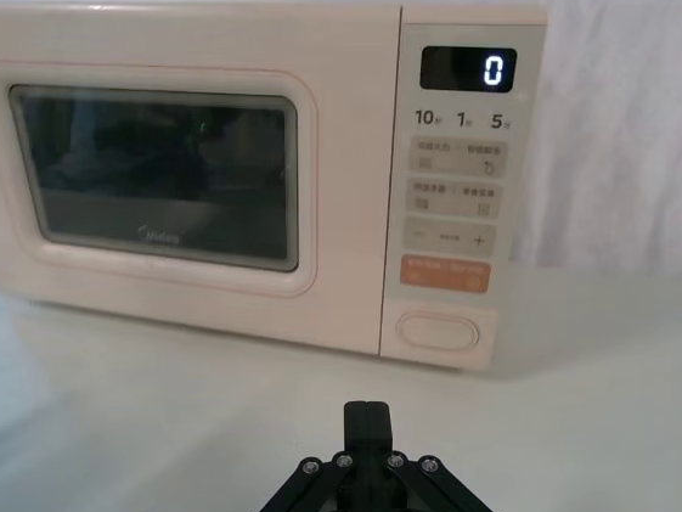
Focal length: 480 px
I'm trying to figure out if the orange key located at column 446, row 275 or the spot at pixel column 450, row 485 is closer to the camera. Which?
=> spot at pixel column 450, row 485
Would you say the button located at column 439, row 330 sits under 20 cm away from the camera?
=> No
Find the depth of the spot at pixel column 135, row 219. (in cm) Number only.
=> 37.0
